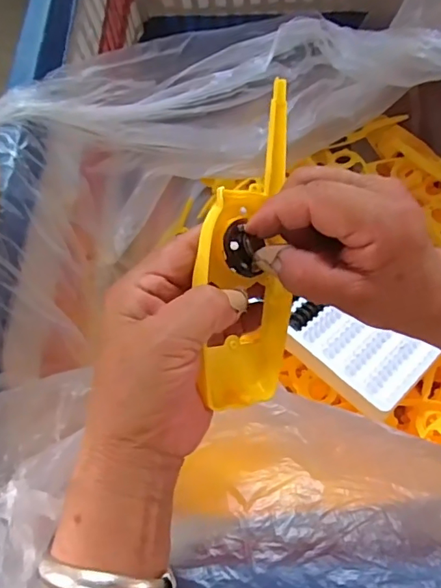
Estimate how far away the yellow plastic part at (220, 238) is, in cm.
25.7
